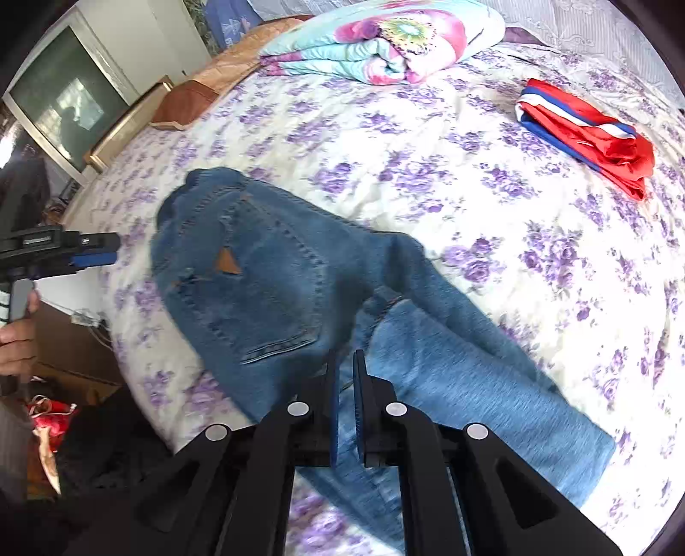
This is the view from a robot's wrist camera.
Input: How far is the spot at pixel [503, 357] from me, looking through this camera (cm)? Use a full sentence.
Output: Relative to the camera, the spot at pixel [503, 357] sits at a depth of 13.0 centimeters.
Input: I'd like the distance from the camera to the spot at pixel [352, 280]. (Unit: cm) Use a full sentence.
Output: The range from the camera to the spot at pixel [352, 280] is 18.2 centimeters.
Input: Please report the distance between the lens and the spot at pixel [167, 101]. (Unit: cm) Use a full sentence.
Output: The spot at pixel [167, 101] lies at roughly 47.7 centimeters from the camera.
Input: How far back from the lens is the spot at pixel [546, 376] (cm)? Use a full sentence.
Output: Measured from the camera, the spot at pixel [546, 376] is 12.5 centimeters away.
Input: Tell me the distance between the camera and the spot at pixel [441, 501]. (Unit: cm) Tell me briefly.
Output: The depth of the spot at pixel [441, 501] is 4.0 centimeters.
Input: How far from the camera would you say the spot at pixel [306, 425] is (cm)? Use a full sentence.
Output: The spot at pixel [306, 425] lies at roughly 7.2 centimeters from the camera.
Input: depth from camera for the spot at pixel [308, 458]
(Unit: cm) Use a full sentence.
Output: From the lens, the spot at pixel [308, 458] is about 6.5 centimeters away.
